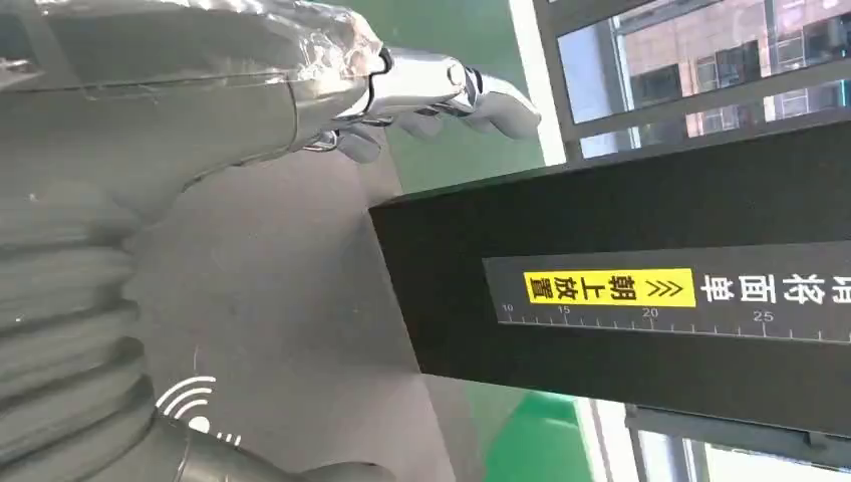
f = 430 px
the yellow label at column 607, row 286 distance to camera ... 22.1 centimeters
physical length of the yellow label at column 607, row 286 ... 8.5 centimeters
